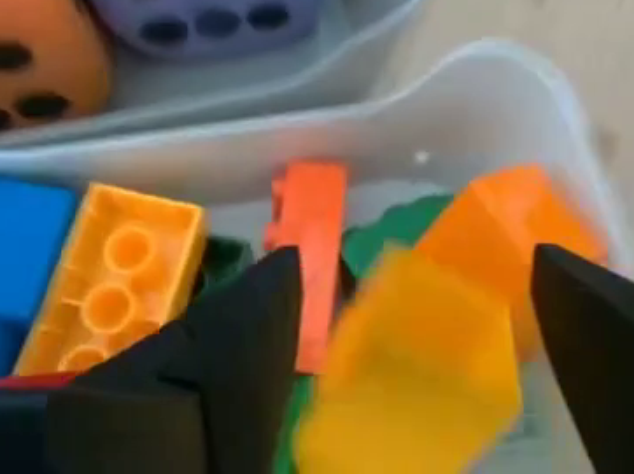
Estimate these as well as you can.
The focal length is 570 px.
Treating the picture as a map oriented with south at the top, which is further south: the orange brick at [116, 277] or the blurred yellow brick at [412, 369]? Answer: The orange brick.
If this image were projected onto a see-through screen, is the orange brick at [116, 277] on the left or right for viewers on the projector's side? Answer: Left.
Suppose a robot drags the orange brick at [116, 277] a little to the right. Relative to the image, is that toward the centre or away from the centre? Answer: Toward the centre.
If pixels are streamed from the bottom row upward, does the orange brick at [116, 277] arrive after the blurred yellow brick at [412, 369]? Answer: Yes.
